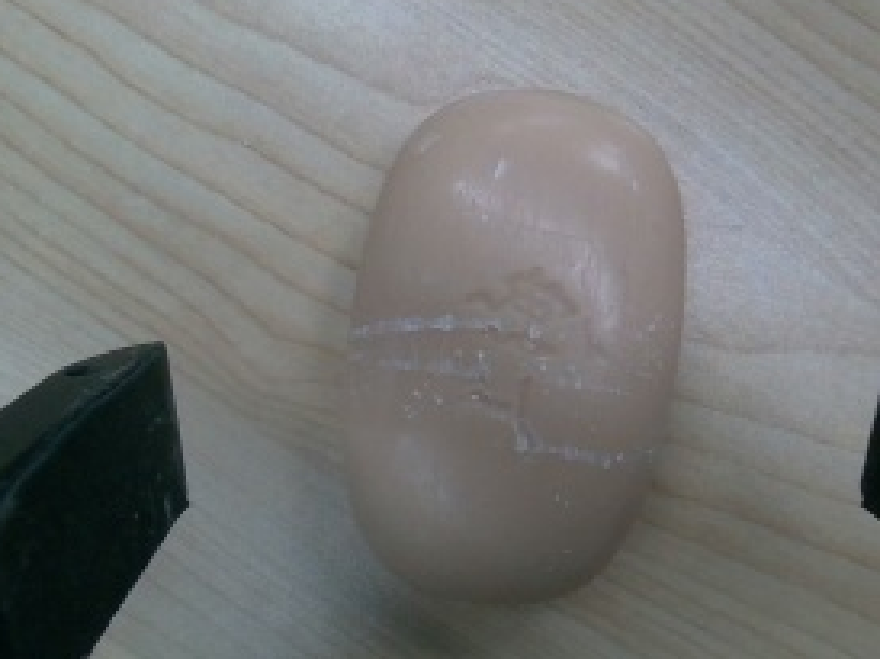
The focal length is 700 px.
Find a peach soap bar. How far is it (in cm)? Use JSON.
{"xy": [518, 345], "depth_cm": 11.5}
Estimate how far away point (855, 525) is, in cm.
14.1
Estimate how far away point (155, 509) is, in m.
0.086
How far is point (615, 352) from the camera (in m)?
0.115
